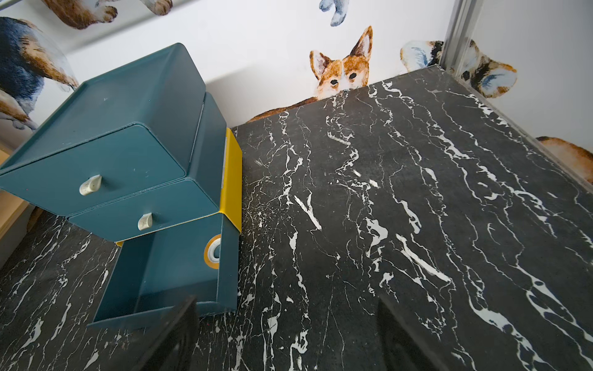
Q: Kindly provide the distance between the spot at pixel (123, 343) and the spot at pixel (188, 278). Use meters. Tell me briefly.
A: Estimated: 0.121m.
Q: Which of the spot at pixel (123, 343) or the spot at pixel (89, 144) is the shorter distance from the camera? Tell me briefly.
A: The spot at pixel (89, 144), it seems.
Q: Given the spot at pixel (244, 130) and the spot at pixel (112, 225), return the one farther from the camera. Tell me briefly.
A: The spot at pixel (244, 130) is further.
